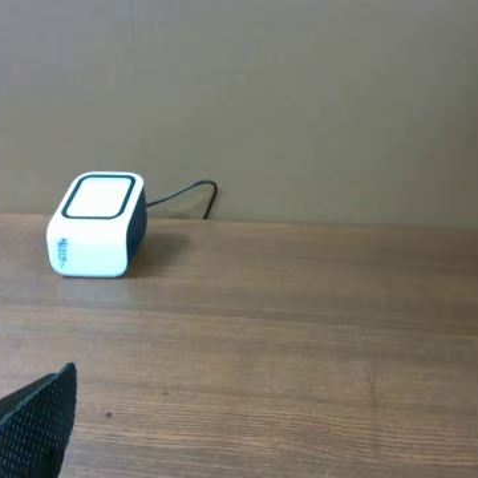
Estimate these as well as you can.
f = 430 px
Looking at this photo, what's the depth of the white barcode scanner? The depth is 18.7 inches.
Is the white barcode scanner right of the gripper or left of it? That's left.
